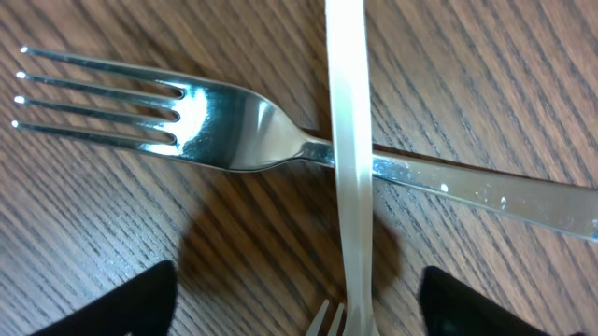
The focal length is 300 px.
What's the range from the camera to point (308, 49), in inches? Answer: 3.6 in
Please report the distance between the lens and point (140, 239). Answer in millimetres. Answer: 98 mm
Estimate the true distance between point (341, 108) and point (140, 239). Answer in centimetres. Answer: 7.7 cm
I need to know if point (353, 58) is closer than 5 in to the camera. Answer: Yes
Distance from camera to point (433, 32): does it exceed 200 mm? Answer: No
